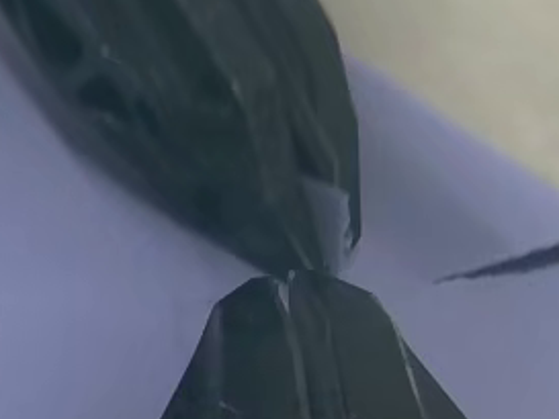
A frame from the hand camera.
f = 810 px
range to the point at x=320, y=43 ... 9.7 cm
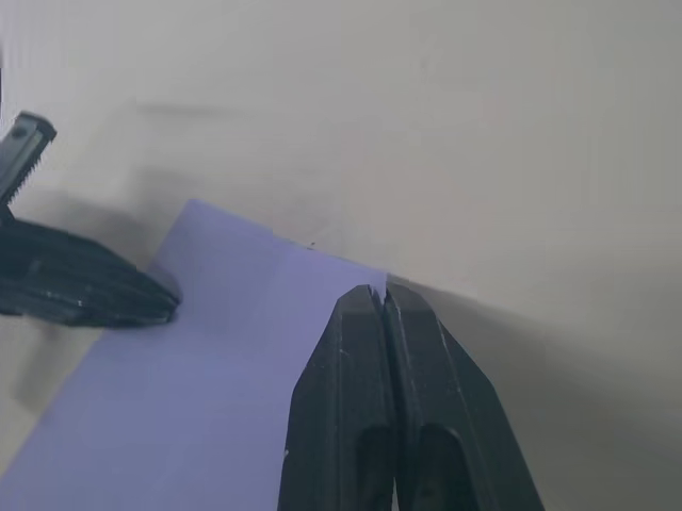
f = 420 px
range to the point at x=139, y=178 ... 19.0 cm
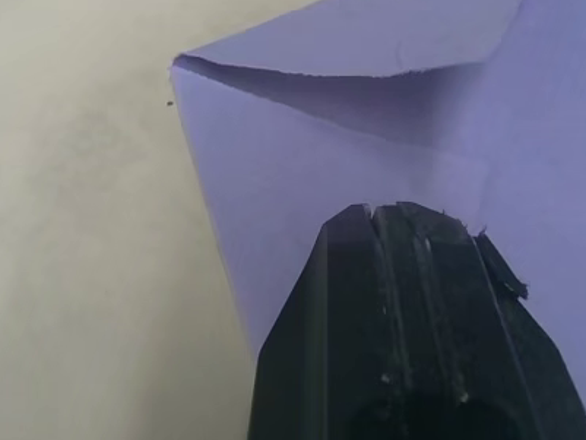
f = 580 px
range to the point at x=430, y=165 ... 10.3 cm
